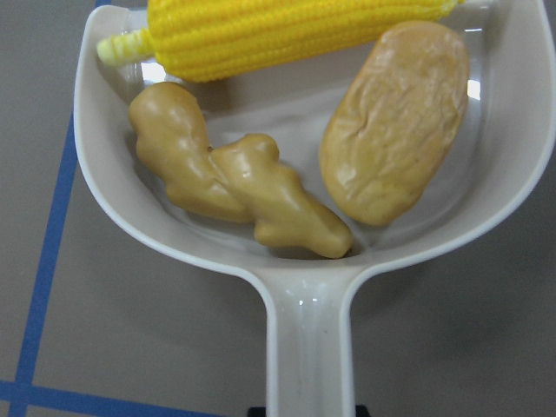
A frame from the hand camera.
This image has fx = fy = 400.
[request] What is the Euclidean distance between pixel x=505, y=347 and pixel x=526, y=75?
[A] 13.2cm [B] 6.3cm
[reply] [A] 13.2cm
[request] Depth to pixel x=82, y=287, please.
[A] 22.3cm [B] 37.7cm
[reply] [A] 22.3cm
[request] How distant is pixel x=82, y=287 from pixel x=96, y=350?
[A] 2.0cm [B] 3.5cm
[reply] [B] 3.5cm
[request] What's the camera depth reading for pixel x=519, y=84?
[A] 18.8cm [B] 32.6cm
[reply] [A] 18.8cm
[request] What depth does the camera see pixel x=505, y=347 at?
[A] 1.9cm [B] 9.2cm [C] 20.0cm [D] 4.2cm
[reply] [C] 20.0cm
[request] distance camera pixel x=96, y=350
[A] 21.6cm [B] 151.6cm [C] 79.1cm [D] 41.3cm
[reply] [A] 21.6cm
